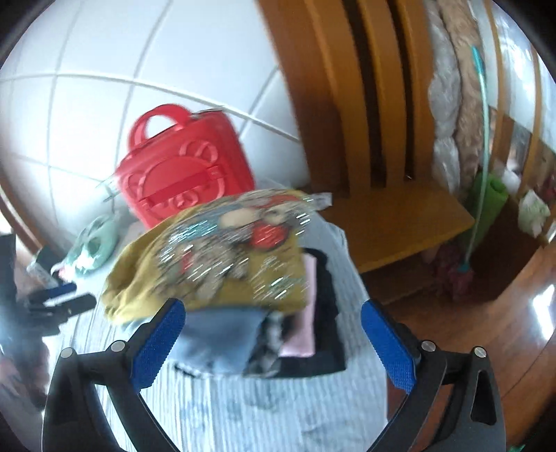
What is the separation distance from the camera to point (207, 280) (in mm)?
159

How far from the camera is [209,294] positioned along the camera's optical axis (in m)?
0.150

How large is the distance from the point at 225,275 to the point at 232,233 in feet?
0.147

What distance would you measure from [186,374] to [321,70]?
758 millimetres

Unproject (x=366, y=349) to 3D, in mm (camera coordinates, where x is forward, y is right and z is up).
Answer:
(235, 119, -148)

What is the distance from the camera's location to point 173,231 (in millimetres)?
231

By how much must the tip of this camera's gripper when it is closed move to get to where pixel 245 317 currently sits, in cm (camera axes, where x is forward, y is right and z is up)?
(1.9, -2.3, -2.3)

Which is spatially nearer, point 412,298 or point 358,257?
point 358,257

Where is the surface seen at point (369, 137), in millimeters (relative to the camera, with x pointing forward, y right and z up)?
(615, 319, 335)

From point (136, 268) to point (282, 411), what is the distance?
0.879 feet

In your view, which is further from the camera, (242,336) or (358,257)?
(358,257)

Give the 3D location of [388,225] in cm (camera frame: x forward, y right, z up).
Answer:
(60.7, 35.6, 3.6)

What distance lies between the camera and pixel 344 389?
8.27 inches

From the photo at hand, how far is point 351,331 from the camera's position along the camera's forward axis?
0.256 metres

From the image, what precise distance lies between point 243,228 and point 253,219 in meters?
0.013

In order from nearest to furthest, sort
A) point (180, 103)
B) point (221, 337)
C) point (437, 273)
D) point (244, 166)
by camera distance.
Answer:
1. point (221, 337)
2. point (244, 166)
3. point (180, 103)
4. point (437, 273)

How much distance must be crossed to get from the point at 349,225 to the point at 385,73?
50.2 cm

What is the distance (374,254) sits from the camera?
0.559m

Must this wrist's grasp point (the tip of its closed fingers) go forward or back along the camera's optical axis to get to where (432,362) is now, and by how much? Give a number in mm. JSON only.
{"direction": "back", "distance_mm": 77}

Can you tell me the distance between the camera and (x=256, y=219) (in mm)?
192

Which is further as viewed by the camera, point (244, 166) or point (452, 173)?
point (452, 173)

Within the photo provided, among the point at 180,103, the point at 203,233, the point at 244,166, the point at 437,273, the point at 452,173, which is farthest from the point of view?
the point at 437,273

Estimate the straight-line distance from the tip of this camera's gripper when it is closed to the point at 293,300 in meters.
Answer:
0.014

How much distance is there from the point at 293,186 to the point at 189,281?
0.727m

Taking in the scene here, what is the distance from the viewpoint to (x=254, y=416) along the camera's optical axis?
0.211 meters

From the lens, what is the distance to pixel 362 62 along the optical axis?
0.430m

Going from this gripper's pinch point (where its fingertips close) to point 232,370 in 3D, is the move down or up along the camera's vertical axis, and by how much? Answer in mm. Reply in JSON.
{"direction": "down", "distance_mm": 74}
